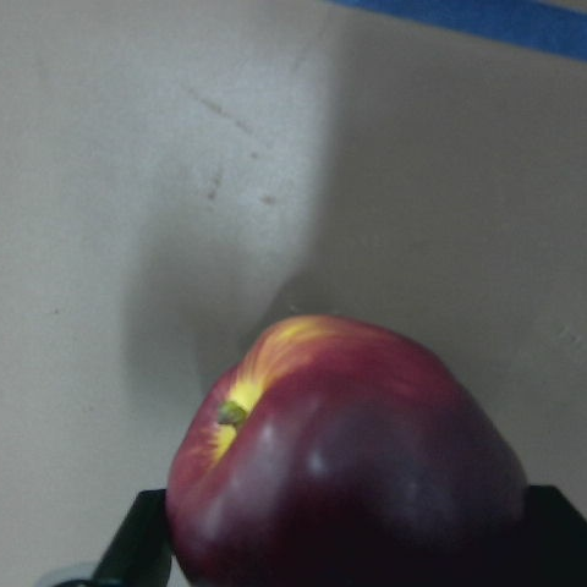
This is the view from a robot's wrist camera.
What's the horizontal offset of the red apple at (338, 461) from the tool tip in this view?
left: 0.4 centimeters
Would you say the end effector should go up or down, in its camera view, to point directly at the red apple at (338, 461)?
up
